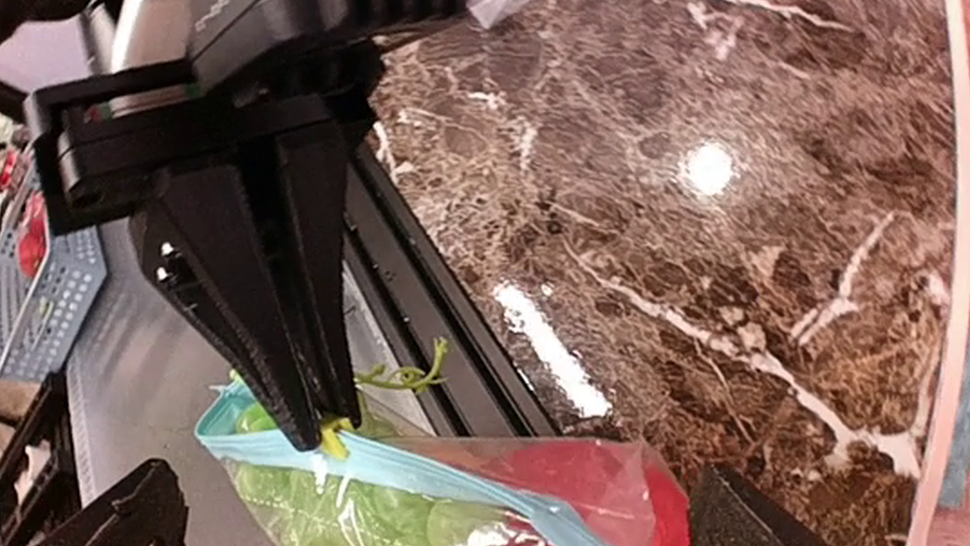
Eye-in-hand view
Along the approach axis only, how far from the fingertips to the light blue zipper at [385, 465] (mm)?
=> Estimated 33mm.
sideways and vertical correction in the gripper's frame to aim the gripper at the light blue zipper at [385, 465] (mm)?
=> Move the gripper 12mm to the left and 30mm down.
